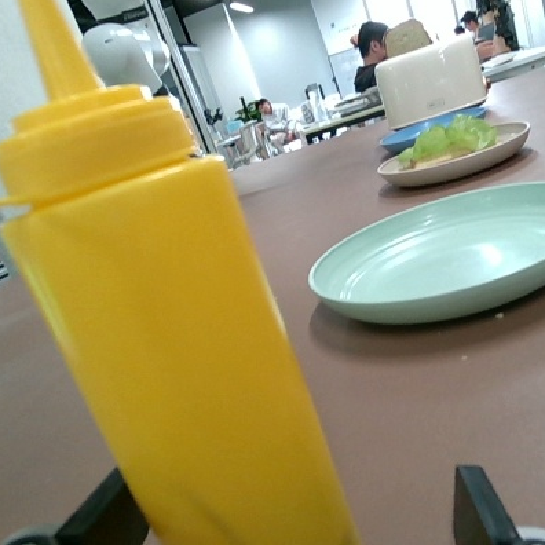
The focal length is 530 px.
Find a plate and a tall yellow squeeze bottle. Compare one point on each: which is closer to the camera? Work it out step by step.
Plate: pixel (498, 150), depth ≈ 60.2 cm
Tall yellow squeeze bottle: pixel (175, 346), depth ≈ 10.0 cm
Compare the depths: 10.0 < 60.2
Closer: tall yellow squeeze bottle
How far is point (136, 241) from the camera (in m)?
0.093
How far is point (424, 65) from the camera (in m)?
1.180
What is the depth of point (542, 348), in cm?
24.5
